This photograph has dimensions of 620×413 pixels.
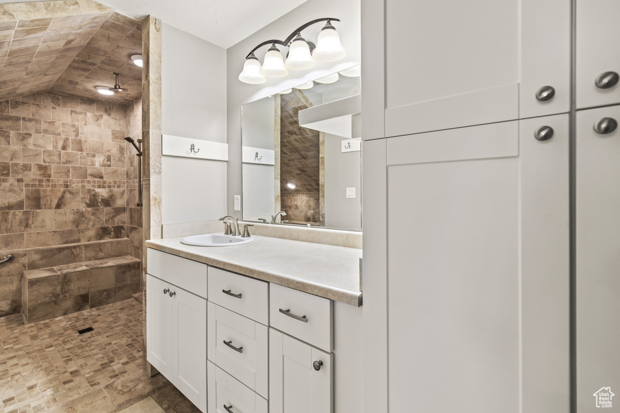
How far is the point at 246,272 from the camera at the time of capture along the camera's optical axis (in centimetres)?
125

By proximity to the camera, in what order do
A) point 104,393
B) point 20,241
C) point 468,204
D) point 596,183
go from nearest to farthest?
1. point 596,183
2. point 468,204
3. point 104,393
4. point 20,241

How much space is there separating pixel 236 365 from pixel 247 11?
2.13 metres

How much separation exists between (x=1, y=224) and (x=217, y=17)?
311cm

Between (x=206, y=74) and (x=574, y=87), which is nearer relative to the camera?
(x=574, y=87)

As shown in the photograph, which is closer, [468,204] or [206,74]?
[468,204]

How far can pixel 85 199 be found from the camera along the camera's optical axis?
11.9 feet

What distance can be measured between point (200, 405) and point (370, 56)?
5.79 feet

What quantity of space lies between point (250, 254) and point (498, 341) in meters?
1.14

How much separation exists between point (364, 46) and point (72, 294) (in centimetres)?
371

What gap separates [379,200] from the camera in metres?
0.83

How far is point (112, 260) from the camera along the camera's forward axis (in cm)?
361

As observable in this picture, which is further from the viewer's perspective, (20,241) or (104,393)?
(20,241)

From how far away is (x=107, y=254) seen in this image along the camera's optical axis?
12.3 feet

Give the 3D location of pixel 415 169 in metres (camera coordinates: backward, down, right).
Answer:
(-0.77, -0.10, 0.27)

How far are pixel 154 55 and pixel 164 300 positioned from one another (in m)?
1.65

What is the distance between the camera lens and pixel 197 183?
2.32 meters

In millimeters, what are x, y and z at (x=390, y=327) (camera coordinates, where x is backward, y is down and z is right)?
(-819, 334, 221)

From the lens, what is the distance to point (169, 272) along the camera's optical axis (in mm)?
1787

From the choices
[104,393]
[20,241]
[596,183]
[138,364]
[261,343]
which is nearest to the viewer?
[596,183]

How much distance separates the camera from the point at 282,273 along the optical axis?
3.77 feet

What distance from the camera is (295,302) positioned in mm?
1072

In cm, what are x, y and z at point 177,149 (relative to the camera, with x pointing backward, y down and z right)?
(-216, -42, -97)
